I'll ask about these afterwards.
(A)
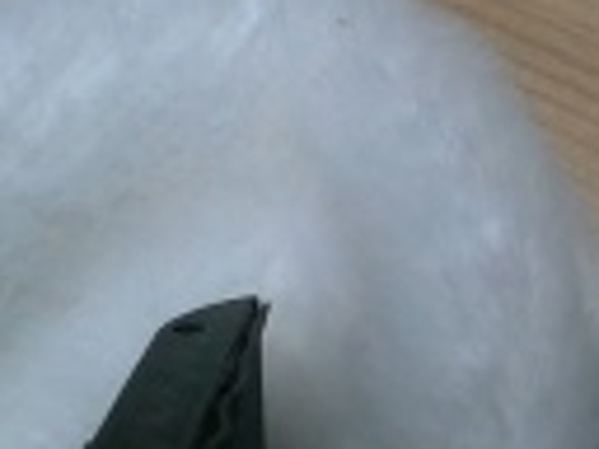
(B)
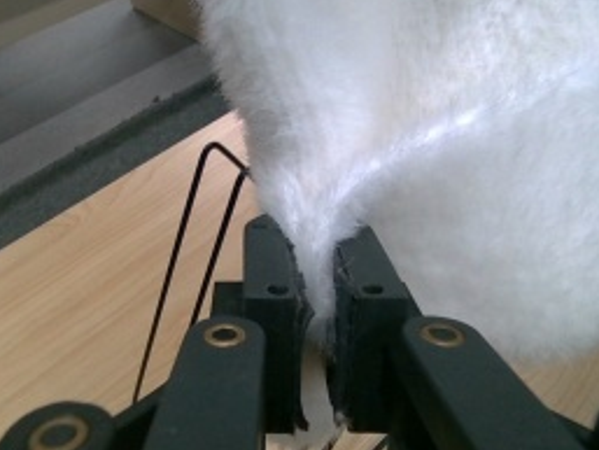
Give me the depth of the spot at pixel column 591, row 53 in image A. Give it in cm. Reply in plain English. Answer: I'd estimate 13.6 centimetres.
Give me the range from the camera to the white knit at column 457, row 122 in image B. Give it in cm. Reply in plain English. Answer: It's roughly 9.7 centimetres from the lens.
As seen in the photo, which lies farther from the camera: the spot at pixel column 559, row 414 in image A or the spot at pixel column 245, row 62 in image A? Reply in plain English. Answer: The spot at pixel column 245, row 62 in image A, it's more distant.
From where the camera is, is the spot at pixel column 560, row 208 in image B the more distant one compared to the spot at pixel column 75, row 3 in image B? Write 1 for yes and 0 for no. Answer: 0
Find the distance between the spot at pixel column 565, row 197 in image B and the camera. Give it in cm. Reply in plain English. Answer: Maybe 10.3 centimetres.
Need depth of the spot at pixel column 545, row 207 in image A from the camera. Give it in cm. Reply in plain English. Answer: It's about 11.0 centimetres away.
